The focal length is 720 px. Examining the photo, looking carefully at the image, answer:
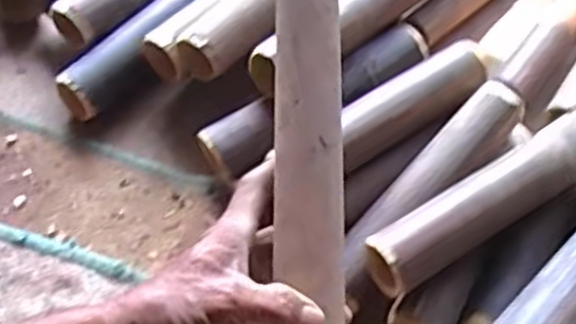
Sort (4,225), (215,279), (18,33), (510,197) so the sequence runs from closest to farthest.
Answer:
1. (215,279)
2. (510,197)
3. (4,225)
4. (18,33)

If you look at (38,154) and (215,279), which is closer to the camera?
(215,279)

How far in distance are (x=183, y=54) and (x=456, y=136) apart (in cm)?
30.0

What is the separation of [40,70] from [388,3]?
428mm

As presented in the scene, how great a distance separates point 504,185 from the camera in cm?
67.2

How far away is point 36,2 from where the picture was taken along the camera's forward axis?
89.2 centimetres

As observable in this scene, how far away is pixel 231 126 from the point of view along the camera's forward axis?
744 millimetres

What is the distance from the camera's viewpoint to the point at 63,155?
2.652 ft

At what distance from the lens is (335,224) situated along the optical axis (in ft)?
1.632

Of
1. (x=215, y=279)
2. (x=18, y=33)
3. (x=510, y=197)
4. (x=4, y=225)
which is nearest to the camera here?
(x=215, y=279)

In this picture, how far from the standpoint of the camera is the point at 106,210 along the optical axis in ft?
2.544

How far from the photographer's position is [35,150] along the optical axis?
0.812 m

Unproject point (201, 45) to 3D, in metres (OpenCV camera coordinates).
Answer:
(-0.090, -0.122, 0.743)

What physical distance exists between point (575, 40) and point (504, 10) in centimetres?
11.5

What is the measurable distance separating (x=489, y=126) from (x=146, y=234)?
37.0 cm

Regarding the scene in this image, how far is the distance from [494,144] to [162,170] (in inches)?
14.02

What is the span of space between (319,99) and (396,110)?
0.248 meters

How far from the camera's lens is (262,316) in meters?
0.450

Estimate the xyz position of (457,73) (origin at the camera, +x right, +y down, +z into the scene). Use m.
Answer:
(0.179, -0.094, 0.752)

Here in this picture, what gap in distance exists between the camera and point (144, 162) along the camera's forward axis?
809 millimetres

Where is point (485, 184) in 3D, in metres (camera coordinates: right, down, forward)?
(0.185, 0.020, 0.676)

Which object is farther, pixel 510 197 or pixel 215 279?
pixel 510 197

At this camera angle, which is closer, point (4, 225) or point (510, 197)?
point (510, 197)
